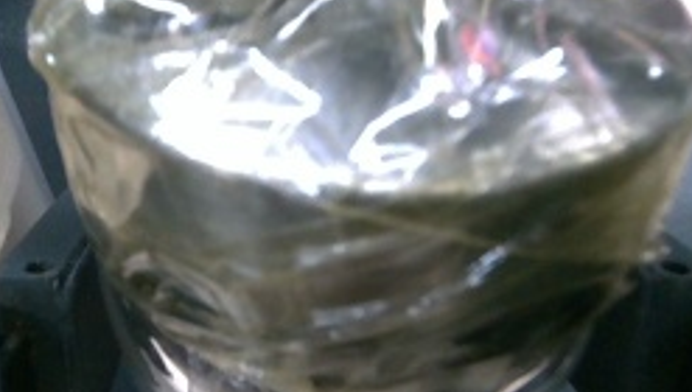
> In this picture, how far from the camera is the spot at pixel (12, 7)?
~32.3cm.
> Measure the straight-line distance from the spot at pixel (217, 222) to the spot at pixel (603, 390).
~6.1cm.
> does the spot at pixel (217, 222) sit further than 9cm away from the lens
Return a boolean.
False
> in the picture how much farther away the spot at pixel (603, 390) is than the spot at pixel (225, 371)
~2.1cm.
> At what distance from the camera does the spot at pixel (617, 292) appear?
~8.2cm.
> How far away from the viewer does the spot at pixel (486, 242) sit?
~6.5cm.
